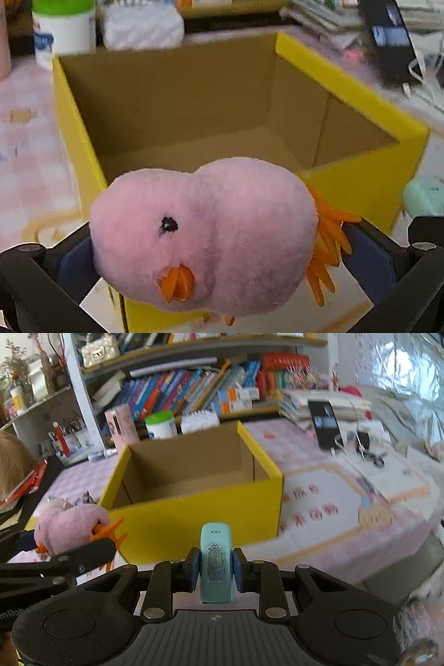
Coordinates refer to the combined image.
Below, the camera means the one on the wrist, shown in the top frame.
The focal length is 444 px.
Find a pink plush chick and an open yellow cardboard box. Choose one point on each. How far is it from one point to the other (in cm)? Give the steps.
Pink plush chick: pixel (206, 235), depth: about 11.5 cm
Open yellow cardboard box: pixel (375, 176), depth: about 30.2 cm
Offset in the image plane: about 11.1 cm
Depth offset = 30.2 - 11.5 = 18.7 cm
Distance = sqrt(offset in the image plane^2 + depth offset^2) = sqrt(11.1^2 + 18.7^2) = 21.7 cm
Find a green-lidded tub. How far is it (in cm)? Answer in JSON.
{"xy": [65, 26], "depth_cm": 56.3}
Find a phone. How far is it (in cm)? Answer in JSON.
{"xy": [393, 43], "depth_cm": 66.1}
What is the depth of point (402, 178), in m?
0.328
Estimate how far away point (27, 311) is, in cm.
7.0
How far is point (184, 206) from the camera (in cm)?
11.5
